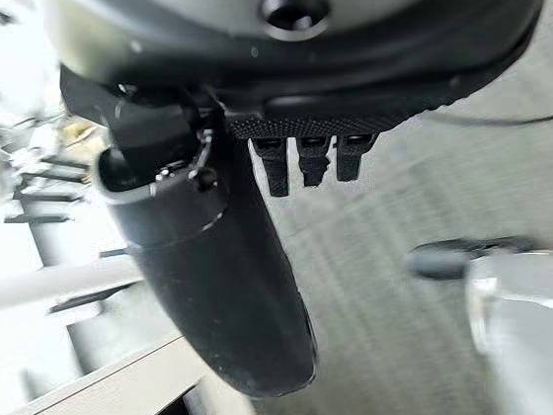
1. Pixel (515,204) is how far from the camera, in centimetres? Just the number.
50.5
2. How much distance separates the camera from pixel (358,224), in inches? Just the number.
24.1
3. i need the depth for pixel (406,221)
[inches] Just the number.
22.6
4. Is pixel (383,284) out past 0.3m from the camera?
yes
